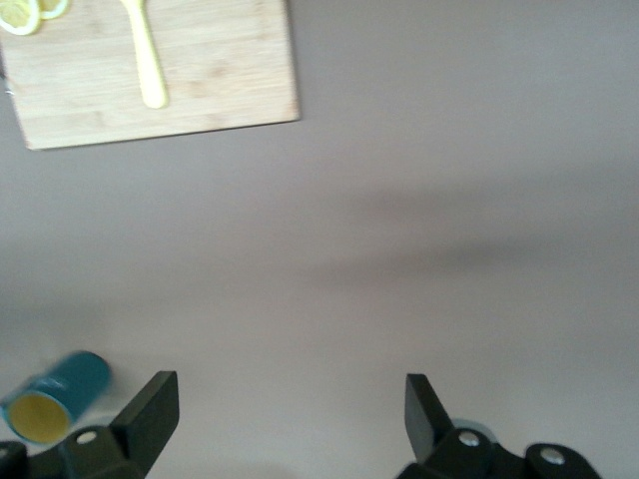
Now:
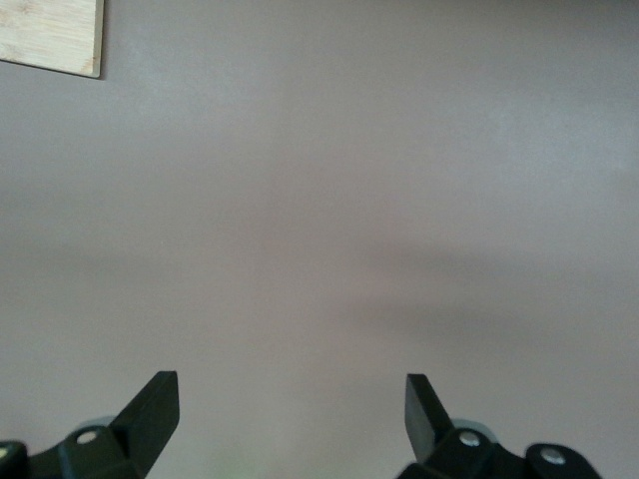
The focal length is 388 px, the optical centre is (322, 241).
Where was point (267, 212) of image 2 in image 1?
[500, 207]
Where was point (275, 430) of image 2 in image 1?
[541, 431]
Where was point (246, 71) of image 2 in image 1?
[453, 63]
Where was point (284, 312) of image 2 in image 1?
[535, 308]
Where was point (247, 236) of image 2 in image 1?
[483, 239]
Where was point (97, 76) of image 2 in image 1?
[300, 117]
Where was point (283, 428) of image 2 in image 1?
[550, 428]
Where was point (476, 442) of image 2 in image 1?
on the gripper
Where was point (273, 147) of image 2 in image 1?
[496, 136]
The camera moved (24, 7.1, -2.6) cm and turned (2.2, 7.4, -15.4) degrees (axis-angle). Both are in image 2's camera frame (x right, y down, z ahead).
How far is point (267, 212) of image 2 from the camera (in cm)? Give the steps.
Match in image 1: (500, 207)
Lens distortion: small
With the camera's turn undone = (500, 207) rotated by (-2.2, -7.4, 15.4) degrees = (443, 263)
Disparity in x = 443 - 267 = 176 px
Pixels from centre = 443 - 322 = 121 px
Depth = (focal length * move right - pixels from centre * move ahead) / disparity = (388 * 24 - 121 * (-2.6)) / 176 = (9312 - (-314.6)) / 176 = 9626.6 / 176 = 54.7 cm
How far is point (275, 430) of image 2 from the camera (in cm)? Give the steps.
Match in image 1: (541, 431)
Lens distortion: small
With the camera's turn undone = (541, 431) rotated by (-2.2, -7.4, 15.4) degrees = (427, 483)
Disparity in x = 427 - 275 = 152 px
Pixels from centre = 427 - 322 = 105 px
Depth = (focal length * move right - pixels from centre * move ahead) / disparity = (388 * 24 - 105 * (-2.6)) / 152 = (9312 - (-273)) / 152 = 9585 / 152 = 63.1 cm
